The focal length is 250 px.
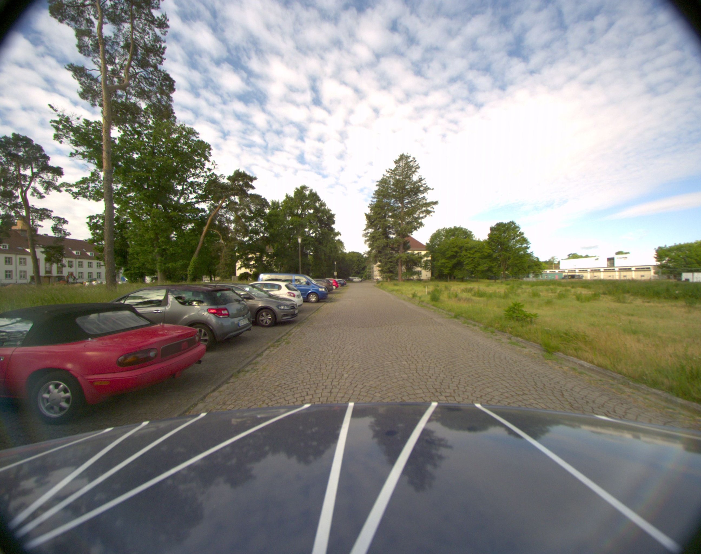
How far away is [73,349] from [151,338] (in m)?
0.83

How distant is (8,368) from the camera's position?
8.69ft

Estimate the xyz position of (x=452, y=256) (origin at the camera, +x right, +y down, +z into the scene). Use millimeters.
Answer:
(27749, -6527, 67840)

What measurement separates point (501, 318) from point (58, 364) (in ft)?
32.9

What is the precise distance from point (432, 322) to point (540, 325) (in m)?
3.38

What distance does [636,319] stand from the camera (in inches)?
359

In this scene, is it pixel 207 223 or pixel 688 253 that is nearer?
pixel 207 223

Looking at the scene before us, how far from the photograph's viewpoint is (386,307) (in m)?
14.2

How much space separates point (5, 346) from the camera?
317 cm

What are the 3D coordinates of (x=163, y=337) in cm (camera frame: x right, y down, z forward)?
(-295, 90, 385)

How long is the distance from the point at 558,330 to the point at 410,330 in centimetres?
410

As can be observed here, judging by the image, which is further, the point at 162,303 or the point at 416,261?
the point at 416,261

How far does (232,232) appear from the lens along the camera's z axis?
41.5 metres

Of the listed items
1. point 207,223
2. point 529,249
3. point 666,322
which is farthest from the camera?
point 529,249

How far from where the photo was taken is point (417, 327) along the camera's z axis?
8561mm

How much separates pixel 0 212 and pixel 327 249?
170 ft

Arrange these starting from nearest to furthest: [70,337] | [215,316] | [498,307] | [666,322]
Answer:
[70,337] < [215,316] < [666,322] < [498,307]

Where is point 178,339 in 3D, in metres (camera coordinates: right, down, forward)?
(-2.68, 0.93, 3.81)

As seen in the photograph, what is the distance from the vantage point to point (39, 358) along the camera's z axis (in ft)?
9.14

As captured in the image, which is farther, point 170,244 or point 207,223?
point 207,223

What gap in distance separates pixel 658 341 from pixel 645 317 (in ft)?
16.0

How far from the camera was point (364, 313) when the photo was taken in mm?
11863

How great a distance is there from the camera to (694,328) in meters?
7.69
